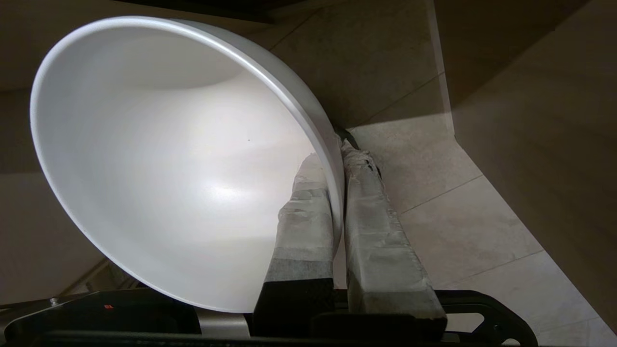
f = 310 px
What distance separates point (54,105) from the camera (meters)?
It's roughly 0.122 meters from the lens.
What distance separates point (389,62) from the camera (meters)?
It's roughly 0.857 meters from the lens.
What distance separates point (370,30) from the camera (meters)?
It's roughly 0.834 meters from the lens.
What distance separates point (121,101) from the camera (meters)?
It's roughly 0.139 meters from the lens.
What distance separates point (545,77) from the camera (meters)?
It's roughly 0.323 meters from the lens.
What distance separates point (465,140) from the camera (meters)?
It's roughly 0.754 meters from the lens.
